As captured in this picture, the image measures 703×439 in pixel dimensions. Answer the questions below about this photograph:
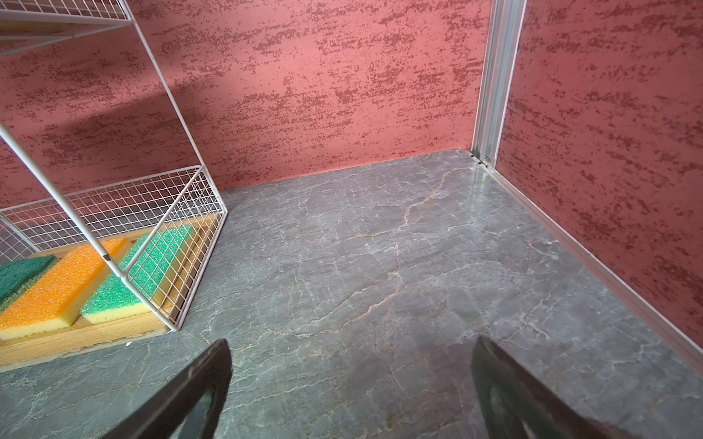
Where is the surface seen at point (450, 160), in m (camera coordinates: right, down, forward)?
(0.175, -0.083, 0.418)

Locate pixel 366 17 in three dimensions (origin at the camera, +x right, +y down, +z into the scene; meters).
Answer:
(0.028, -0.269, 0.360)

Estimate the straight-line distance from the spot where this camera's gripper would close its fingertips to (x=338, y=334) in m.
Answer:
0.133

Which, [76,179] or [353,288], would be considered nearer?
[353,288]

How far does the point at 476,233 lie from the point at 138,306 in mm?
364

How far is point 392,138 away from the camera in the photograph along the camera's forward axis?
465 mm

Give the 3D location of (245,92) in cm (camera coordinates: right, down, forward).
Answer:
(-16.7, -18.6, 40.4)

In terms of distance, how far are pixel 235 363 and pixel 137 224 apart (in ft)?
1.142

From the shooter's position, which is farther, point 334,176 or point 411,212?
point 334,176

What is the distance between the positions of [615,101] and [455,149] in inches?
8.37

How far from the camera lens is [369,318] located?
224mm

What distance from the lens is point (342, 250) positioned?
0.978 ft

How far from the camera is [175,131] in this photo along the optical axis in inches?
17.05

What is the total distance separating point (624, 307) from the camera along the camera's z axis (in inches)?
7.76

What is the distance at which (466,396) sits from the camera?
17.0 cm

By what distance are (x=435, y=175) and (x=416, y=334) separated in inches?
9.91

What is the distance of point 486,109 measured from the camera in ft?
1.392

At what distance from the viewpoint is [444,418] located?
0.162m

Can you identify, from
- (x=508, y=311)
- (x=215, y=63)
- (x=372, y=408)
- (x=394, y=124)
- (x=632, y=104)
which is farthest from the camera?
(x=394, y=124)

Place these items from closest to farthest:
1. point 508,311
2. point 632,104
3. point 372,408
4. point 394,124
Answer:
point 372,408
point 508,311
point 632,104
point 394,124

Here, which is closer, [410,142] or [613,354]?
[613,354]

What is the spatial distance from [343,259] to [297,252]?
6.2cm

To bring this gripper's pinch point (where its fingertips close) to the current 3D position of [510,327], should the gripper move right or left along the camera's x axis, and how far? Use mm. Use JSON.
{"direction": "right", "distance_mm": 133}

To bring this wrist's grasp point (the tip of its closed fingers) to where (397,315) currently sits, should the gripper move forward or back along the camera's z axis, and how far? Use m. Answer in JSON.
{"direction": "forward", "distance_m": 0.129}

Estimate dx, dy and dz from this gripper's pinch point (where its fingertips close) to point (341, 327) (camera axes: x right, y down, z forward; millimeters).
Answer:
(-4, 46, 128)

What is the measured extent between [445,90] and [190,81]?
1.378ft

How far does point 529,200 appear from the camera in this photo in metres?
0.392
